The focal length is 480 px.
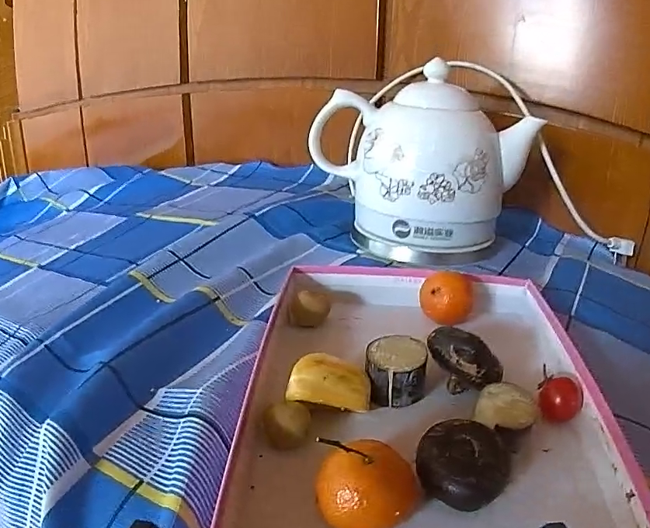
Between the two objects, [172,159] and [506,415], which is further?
[172,159]

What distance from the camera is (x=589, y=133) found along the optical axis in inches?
19.62

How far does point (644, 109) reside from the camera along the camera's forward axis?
1.471ft

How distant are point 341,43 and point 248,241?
350 mm

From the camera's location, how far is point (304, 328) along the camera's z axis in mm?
328

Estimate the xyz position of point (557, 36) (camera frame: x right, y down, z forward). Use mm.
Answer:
(262, -290, 476)

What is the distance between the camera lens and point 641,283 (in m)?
0.442

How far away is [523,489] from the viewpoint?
7.72 inches

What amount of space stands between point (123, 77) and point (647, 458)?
1.029 metres

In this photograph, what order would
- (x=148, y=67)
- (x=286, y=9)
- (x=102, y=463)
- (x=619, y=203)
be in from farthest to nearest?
(x=148, y=67) → (x=286, y=9) → (x=619, y=203) → (x=102, y=463)

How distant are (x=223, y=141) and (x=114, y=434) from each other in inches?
25.86

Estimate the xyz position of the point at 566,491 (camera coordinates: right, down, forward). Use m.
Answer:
(0.120, 0.106, 0.193)

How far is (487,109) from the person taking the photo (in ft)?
1.850

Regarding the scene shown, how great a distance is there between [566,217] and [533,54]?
209mm

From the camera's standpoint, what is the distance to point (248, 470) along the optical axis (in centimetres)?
20.3

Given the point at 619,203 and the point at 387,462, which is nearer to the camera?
the point at 387,462

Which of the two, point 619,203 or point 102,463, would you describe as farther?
point 619,203

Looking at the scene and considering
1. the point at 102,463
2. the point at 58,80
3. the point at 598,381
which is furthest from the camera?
the point at 58,80

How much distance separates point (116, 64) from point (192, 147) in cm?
28.7

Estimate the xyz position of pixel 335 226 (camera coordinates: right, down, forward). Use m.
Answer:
(0.012, -0.041, 0.522)

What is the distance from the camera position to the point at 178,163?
0.884 meters

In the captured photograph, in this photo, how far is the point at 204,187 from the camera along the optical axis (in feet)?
2.353

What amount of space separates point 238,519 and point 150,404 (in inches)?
4.28
